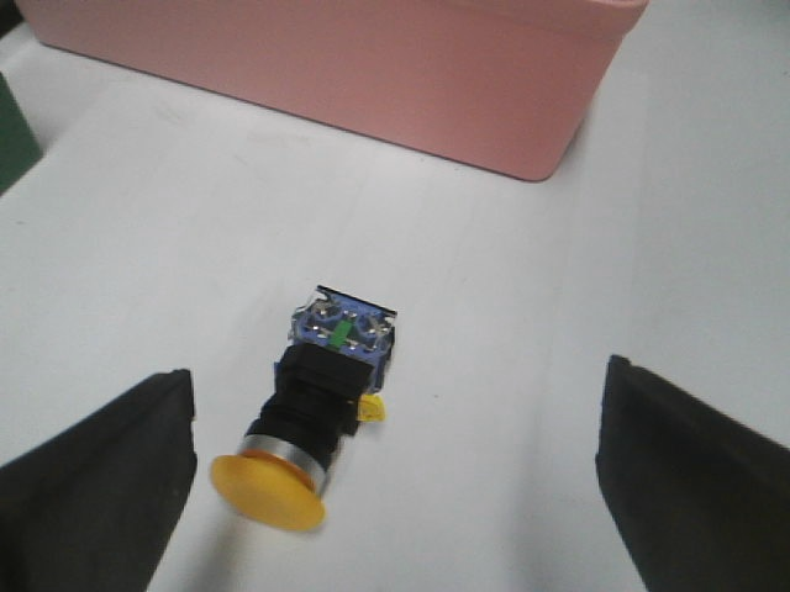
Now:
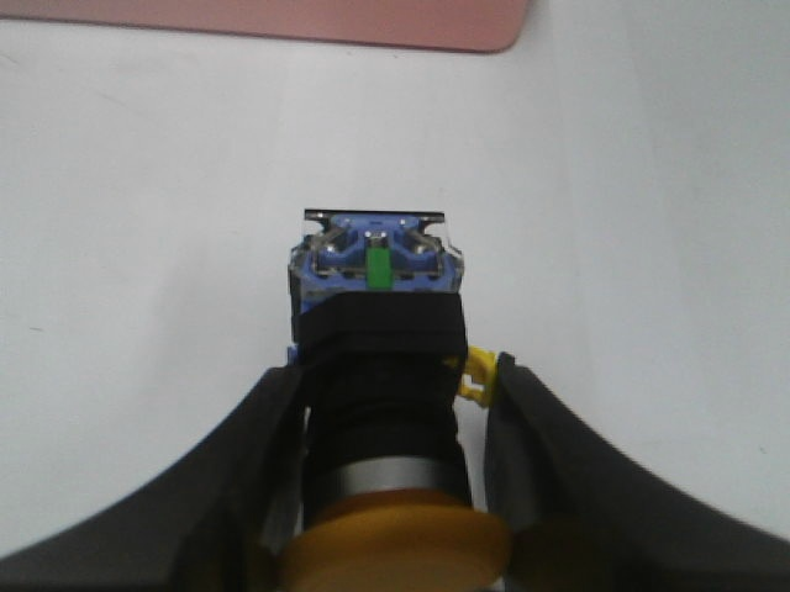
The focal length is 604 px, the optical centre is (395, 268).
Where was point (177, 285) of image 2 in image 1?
[258, 307]
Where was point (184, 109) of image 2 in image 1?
[290, 178]
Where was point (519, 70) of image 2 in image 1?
[547, 199]
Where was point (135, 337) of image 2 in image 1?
[222, 338]
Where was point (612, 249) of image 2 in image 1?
[582, 354]
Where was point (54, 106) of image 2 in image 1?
[199, 157]
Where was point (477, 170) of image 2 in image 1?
[495, 270]
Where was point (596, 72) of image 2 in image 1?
[608, 213]
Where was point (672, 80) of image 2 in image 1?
[666, 232]
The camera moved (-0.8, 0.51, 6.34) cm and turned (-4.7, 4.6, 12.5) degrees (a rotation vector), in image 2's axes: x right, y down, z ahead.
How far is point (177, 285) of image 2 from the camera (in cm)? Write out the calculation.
Same point in image 1: (258, 307)
Lens distortion: small
Corrected for the turn = (258, 307) rotated by (4.7, -4.6, -12.5) degrees = (214, 293)
Parallax in x = 214 − 177 = 37 px
Pixels from centre = 214 − 395 = -181 px
Depth = (focal length × move right − pixels from centre × move ahead) ÷ parallax = (604 × (-0.8) − (-181) × 6.34) ÷ 37 = (-483.2 − (-1147.54)) ÷ 37 = 664.34 ÷ 37 = 18.0 cm
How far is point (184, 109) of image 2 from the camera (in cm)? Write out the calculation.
Same point in image 1: (290, 178)
Lens distortion: small
Corrected for the turn = (290, 178) rotated by (4.7, -4.6, -12.5) degrees = (214, 156)
Parallax in y = 156 − 109 = 47 px
Pixels from centre = 156 − 268 = -112 px
Depth = (focal length × move down − pixels from centre × move ahead) ÷ parallax = (604 × 0.51 − (-112) × 6.34) ÷ 47 = (308.04 − (-710.08)) ÷ 47 = 1018.12 ÷ 47 = 21.7 cm
